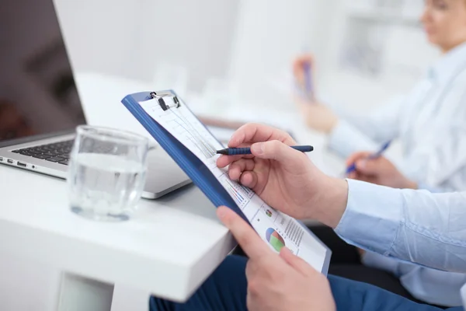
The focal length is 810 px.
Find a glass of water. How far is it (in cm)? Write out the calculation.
Location: (106, 172)
Edges: (100, 219), (113, 129)
Span in the image = sqrt((113 - 100)^2 + (219 - 129)^2) = 91 px
True span ≈ 9.6 cm
Distance from the camera = focal length * true span / span in the image = 810 * 9.6 / 91 = 85.5 cm
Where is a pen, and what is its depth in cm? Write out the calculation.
Location: (248, 150)
Edges: (217, 152), (313, 148)
Span in the image = sqrt((313 - 217)^2 + (152 - 148)^2) = 96 px
True span ≈ 11.7 cm
Distance from the camera = focal length * true span / span in the image = 810 * 11.7 / 96 = 98.7 cm
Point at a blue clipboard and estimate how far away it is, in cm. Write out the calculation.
Location: (191, 160)
Edges: (123, 99), (326, 274)
Span in the image = sqrt((326 - 123)^2 + (274 - 99)^2) = 268 px
True span ≈ 30.0 cm
Distance from the camera = focal length * true span / span in the image = 810 * 30.0 / 268 = 90.7 cm
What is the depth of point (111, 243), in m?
0.790
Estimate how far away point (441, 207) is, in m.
1.062
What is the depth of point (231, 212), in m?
0.894
